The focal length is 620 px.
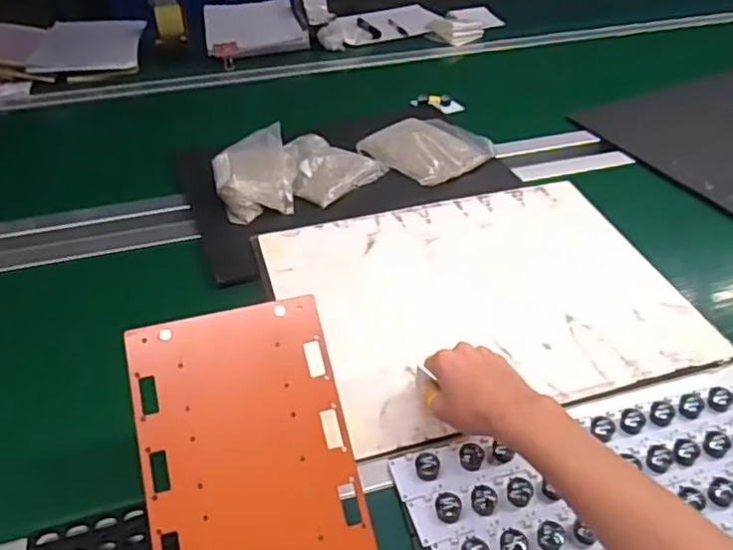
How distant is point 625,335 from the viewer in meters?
0.71

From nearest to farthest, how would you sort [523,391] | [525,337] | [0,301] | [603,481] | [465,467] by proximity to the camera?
[603,481]
[523,391]
[465,467]
[525,337]
[0,301]

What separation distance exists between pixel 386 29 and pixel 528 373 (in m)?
1.09

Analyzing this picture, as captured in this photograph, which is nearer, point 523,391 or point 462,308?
point 523,391

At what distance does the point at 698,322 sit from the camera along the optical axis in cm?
71.7

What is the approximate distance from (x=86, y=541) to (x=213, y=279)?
341 mm

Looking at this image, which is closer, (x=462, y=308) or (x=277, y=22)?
(x=462, y=308)

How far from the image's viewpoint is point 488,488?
555 mm

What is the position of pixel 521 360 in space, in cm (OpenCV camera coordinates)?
(17.0, 9.3, 68.2)

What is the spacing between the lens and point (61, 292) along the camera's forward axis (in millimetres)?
881

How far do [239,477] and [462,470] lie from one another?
0.704 feet

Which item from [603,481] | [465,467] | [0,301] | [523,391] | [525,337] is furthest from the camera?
[0,301]

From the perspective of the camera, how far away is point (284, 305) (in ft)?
1.76

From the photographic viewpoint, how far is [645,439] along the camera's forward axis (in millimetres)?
599

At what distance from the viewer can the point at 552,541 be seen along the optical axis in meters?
0.53

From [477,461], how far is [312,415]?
17.7 centimetres

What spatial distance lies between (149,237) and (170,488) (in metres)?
0.48

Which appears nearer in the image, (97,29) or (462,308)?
(462,308)

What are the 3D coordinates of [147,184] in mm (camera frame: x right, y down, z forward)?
(-457, -188, 1300)

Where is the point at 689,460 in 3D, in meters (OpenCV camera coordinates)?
(0.302, 0.173, 0.581)

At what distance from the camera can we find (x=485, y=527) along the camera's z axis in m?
0.54

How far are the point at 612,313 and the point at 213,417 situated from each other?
0.48 m

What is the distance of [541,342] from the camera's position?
696mm
